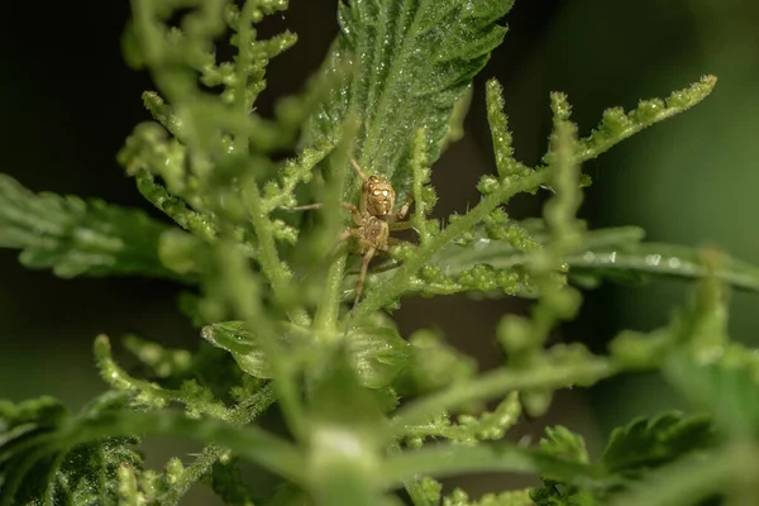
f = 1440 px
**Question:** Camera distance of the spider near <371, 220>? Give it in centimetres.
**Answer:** It's about 11.1 centimetres away.

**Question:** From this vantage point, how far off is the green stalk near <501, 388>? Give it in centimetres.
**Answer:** That's 7.7 centimetres.

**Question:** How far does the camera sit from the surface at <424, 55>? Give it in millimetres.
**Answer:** Looks like 109 millimetres.

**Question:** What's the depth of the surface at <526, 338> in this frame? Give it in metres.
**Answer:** 0.077 metres or so.

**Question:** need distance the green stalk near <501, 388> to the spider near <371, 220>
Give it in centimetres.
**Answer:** Best guess: 3.6 centimetres.

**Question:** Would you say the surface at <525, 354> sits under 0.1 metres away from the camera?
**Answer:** yes

